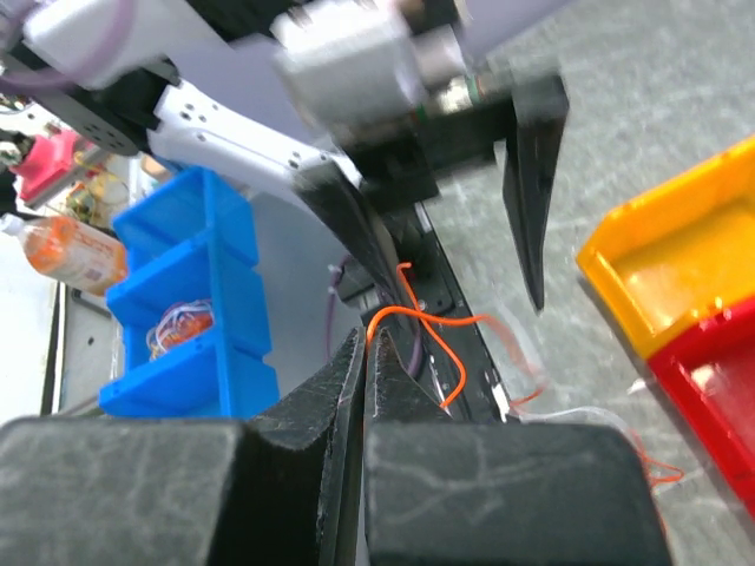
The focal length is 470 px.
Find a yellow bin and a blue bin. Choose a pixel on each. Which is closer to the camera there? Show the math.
Yellow bin: pixel (669, 258), depth: about 45.7 cm
Blue bin: pixel (208, 215), depth: about 62.5 cm
Compare the depths: 45.7 < 62.5
Answer: yellow bin
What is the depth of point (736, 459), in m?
0.34
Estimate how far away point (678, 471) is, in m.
0.39
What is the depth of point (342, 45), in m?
0.14
